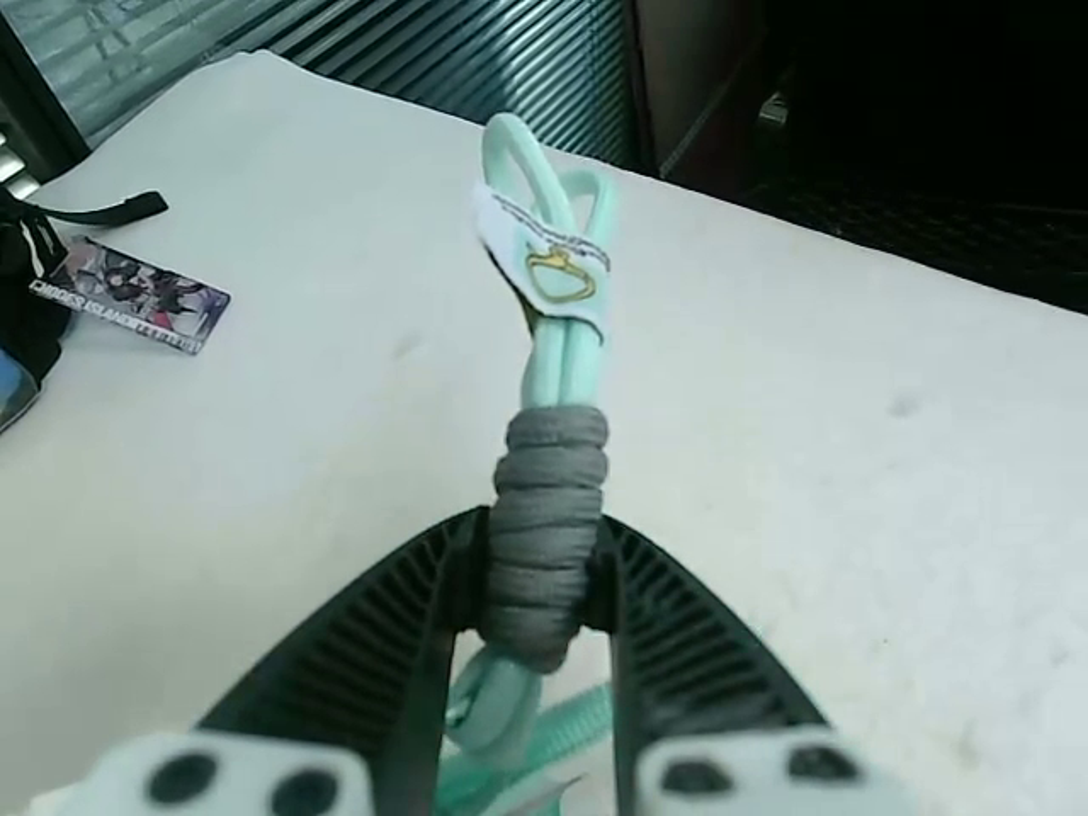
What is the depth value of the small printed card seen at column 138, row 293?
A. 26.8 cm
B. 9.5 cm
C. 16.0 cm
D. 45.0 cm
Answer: D.
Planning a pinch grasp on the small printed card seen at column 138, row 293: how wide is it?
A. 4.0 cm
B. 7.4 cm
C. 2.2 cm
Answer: A.
